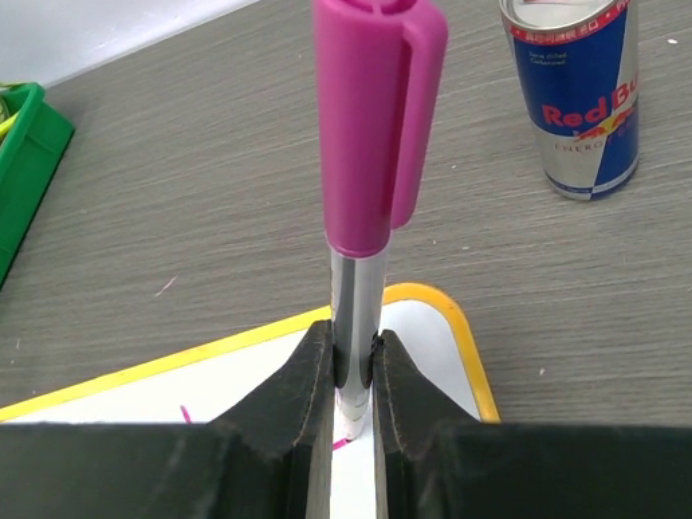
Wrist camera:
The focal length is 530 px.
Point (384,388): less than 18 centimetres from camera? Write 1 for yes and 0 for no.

1

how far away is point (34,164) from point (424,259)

0.472 metres

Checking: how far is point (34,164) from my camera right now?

0.583 metres

